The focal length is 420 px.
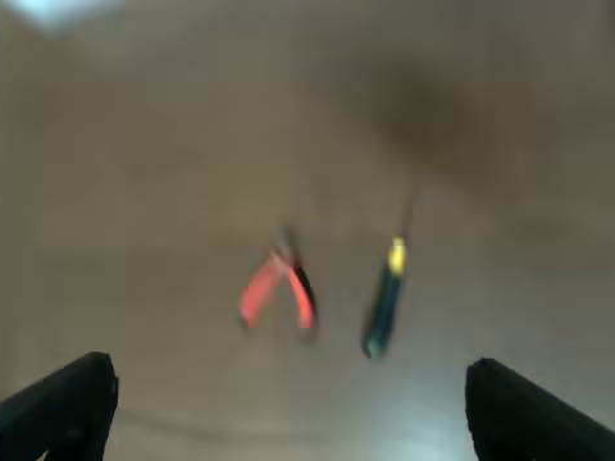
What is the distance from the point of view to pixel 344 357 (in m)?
0.37

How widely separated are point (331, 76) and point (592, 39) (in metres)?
0.22

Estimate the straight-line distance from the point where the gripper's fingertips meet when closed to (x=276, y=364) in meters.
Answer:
0.31

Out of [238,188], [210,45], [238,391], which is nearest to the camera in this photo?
[238,391]

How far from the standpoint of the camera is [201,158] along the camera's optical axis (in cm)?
45.3

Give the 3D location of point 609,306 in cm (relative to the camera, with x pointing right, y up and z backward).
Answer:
(22.3, -5.6, -31.3)

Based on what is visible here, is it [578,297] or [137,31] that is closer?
[578,297]

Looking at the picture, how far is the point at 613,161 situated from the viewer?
12.78 inches

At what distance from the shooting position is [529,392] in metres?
0.08

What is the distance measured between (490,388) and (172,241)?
1.347 ft

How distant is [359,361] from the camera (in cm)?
36.7

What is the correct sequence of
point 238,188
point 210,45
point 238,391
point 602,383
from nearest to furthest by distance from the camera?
point 602,383 → point 238,391 → point 238,188 → point 210,45

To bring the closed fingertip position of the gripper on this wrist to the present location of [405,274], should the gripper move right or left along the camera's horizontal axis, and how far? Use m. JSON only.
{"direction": "right", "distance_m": 0.089}

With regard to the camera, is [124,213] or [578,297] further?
[124,213]

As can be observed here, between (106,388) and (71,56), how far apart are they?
1.976ft

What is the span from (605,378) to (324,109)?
320 mm

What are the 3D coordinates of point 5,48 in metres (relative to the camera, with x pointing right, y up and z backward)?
(-0.397, 0.240, -0.527)

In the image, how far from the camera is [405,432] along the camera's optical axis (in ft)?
1.14

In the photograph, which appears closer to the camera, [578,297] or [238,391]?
[578,297]

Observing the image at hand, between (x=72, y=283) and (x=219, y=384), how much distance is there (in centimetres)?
23.2

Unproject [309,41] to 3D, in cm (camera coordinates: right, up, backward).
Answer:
(0.2, 19.5, -42.8)

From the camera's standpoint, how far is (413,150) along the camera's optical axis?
0.38 metres

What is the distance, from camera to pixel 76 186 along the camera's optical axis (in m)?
0.51

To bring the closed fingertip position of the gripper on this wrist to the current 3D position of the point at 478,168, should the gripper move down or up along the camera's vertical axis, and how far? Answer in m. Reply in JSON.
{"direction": "up", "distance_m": 0.086}

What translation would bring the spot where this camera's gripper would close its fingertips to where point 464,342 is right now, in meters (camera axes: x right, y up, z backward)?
(0.132, -0.057, -0.247)

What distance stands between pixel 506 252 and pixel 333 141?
0.598 feet

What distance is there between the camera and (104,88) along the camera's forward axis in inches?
20.49
